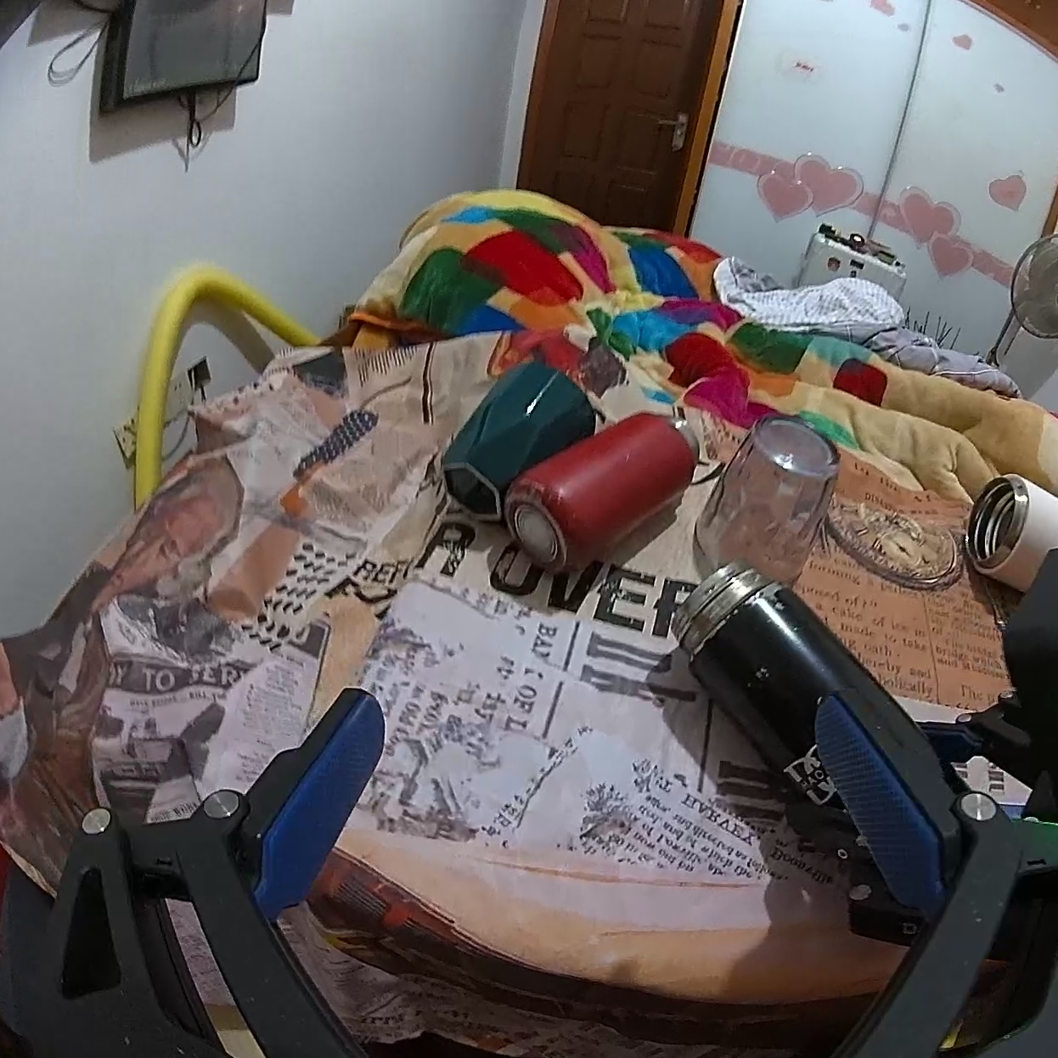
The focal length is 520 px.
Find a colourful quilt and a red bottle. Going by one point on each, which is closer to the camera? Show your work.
Colourful quilt: at (486, 262), depth ≈ 64.1 cm
Red bottle: at (590, 496), depth ≈ 26.9 cm
Compare the depths: 26.9 < 64.1
Closer: red bottle
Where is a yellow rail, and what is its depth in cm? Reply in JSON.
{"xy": [204, 281], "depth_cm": 81.6}
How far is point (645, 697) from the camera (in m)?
0.250
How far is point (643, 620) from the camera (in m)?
0.283
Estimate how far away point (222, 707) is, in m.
0.242
